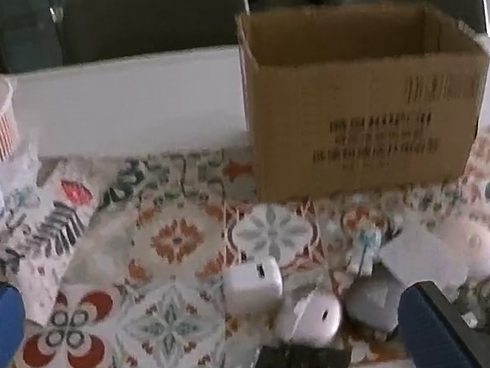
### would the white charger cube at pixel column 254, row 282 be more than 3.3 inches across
no

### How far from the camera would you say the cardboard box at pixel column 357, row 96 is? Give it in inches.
Maybe 15.0 inches.

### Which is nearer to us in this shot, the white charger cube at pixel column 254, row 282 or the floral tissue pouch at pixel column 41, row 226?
The white charger cube is closer.

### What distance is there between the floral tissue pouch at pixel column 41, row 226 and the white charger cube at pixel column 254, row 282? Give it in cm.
roughly 20.0 centimetres

